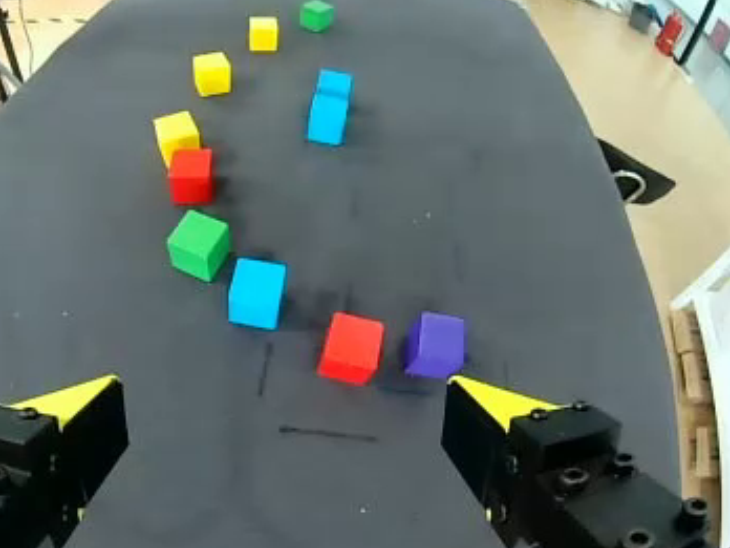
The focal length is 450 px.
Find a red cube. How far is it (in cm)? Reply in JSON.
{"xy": [351, 349], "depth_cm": 23.7}
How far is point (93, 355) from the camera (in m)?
0.248
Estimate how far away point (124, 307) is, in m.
0.271
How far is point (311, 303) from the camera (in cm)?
28.5
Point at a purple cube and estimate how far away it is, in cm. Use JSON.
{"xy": [435, 345], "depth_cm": 24.3}
